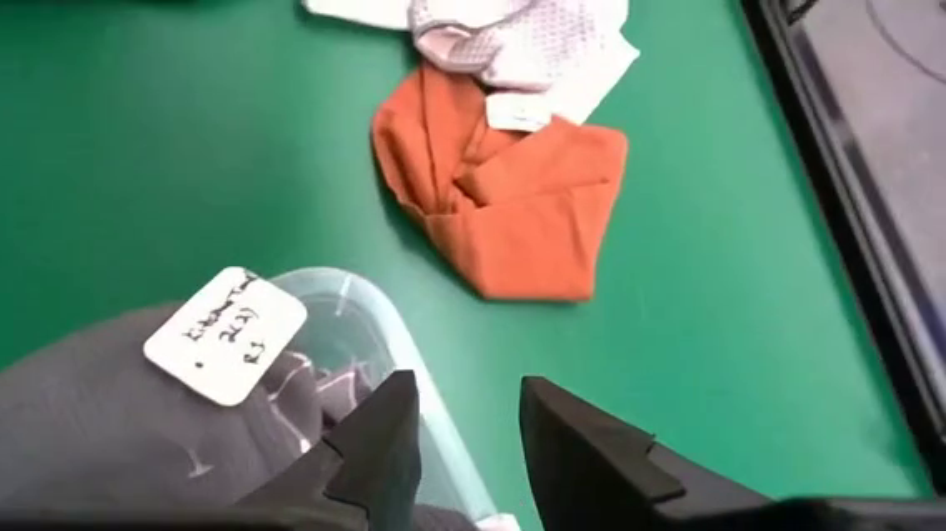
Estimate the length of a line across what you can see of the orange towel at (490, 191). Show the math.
True span ≈ 17.7 cm
Endpoints: (375, 149), (603, 233)
Span in the image = sqrt((603 - 375)^2 + (233 - 149)^2) = 243 px
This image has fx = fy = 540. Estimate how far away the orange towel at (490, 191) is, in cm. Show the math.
Distance from the camera = focal length * true span / span in the image = 540 * 17.7 / 243 = 39.3 cm
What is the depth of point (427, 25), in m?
0.411
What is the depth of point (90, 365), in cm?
17.5
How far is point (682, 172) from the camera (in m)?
0.454
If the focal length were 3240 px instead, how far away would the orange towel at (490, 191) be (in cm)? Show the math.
Distance from the camera = focal length * true span / span in the image = 3240 * 17.7 / 243 = 236.0 cm
